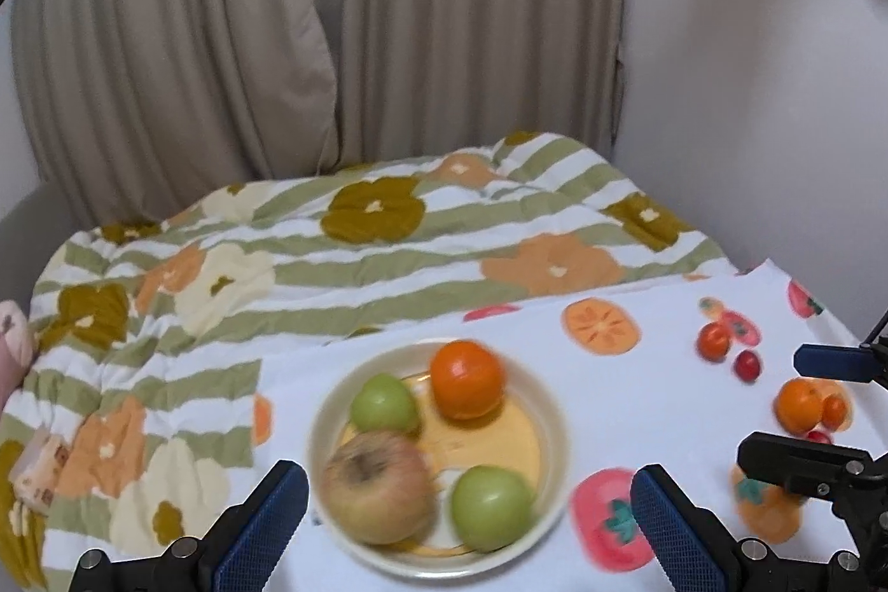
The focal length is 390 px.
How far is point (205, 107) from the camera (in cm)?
78.5
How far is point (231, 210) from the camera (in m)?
0.953
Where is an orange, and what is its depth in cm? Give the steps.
Pixel: (467, 374)
Edge pixels: (459, 340), (475, 418)
Apparent size = sqrt((475 - 459)^2 + (418 - 340)^2) = 80 px
Real size: about 6.1 cm
Depth = focal length * real size / apparent size = 390 * 6.1 / 80 = 29.7 cm
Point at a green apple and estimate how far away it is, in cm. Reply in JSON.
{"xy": [489, 503], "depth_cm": 22.2}
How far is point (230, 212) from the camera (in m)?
0.953
